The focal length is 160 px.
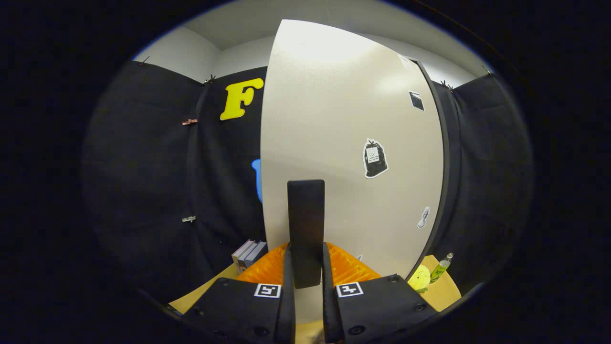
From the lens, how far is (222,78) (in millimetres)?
727

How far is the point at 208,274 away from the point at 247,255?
0.755 metres

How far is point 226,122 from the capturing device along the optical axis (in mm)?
756

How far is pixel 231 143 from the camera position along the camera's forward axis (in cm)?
76.6

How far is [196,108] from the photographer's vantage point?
0.743 m

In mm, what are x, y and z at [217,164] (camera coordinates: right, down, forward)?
(-522, -92, 780)

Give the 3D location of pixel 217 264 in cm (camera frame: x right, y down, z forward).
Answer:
(-62.3, 66.7, 76.3)

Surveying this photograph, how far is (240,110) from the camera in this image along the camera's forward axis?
29.16 inches

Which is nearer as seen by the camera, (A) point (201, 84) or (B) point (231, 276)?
(B) point (231, 276)

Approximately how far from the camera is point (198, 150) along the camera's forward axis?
0.777 metres

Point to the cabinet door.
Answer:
[343,144]

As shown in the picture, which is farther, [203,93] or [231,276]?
[203,93]

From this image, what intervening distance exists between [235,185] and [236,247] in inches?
17.73

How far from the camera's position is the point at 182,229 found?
2.139 ft

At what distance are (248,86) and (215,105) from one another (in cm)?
24.9

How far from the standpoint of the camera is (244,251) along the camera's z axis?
45.8cm

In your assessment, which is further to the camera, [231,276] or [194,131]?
[194,131]

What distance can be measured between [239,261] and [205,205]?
22.04 inches
